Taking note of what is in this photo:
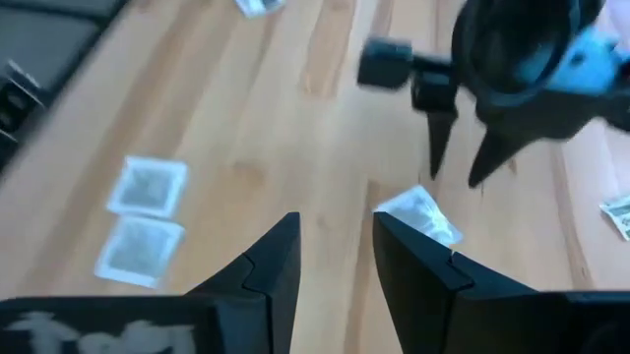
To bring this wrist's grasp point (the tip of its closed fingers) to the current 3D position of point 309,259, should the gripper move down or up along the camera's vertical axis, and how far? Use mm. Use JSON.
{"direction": "down", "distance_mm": 47}

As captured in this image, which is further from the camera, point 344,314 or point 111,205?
point 111,205

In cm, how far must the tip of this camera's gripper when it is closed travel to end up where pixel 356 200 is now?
16.8

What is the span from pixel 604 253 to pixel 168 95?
1.356 feet

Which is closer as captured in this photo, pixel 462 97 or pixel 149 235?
pixel 149 235

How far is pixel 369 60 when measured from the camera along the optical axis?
8.01 inches

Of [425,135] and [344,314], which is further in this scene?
[425,135]

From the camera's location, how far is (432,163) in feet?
0.838

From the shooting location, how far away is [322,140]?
11.92 inches

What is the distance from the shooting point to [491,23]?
174 millimetres

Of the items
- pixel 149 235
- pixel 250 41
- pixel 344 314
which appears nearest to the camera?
pixel 344 314

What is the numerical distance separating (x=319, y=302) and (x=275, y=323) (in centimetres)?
18.6

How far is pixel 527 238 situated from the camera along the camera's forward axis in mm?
260

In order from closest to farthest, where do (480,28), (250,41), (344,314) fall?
1. (480,28)
2. (344,314)
3. (250,41)

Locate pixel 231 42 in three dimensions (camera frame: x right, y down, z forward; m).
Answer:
(-0.093, -0.150, 0.363)

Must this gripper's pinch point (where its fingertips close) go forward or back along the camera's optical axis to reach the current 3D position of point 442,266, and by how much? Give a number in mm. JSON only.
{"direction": "back", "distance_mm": 40}

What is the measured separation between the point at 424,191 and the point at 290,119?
14.1 cm

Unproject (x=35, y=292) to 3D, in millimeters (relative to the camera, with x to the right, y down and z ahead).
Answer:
(-208, 88, 238)

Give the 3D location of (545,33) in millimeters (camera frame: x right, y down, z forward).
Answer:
(114, -69, 156)

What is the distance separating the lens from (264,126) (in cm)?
30.9

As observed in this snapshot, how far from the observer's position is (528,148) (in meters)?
0.300

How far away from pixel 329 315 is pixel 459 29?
21.0 centimetres

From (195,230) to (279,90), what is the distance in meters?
0.161

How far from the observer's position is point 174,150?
296 millimetres

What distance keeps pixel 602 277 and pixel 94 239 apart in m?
0.402

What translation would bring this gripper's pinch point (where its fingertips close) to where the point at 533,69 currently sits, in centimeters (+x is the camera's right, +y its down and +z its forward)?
(9.3, -6.9, 4.1)

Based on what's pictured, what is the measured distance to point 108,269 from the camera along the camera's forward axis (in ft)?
0.806
